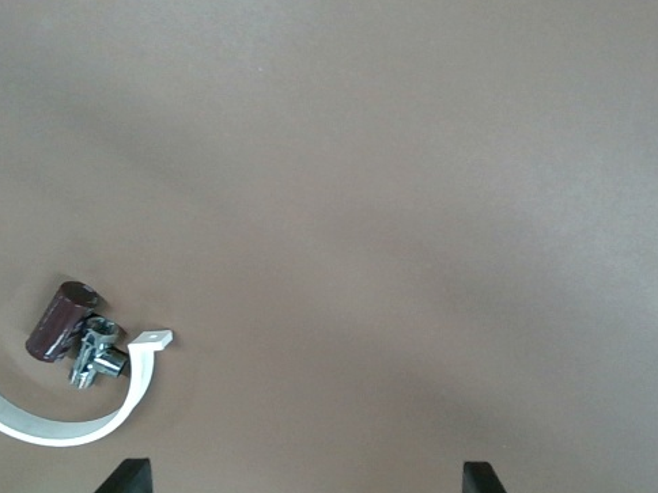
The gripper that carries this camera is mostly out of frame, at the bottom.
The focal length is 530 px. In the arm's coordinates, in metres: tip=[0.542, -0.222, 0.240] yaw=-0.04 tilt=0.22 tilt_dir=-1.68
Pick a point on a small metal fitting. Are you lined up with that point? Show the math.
Small metal fitting: at (95, 353)
Spot straight below the gripper: (330, 275)
Offset right in the image ≈ -0.184 m
Offset up in the image ≈ -0.057 m
Image right, in the arm's axes = (cos(yaw), sin(yaw)) = (cos(-0.04), sin(-0.04)) = (0.999, -0.040)
Image up, in the arm's axes = (-sin(yaw), cos(yaw)) = (0.040, 0.999)
Move = offset right × image right + offset up × image up = -0.184 × (0.999, -0.040) + (-0.057) × (0.040, 0.999) = (-0.186, -0.050) m
New position = tip + move = (0.542, -0.222) + (-0.186, -0.050) = (0.356, -0.272) m
Distance to move = √((-0.186)² + (-0.050)²) = 0.193 m
Lined up (within 0.02 m)? 0.193 ≥ 0.02, so no
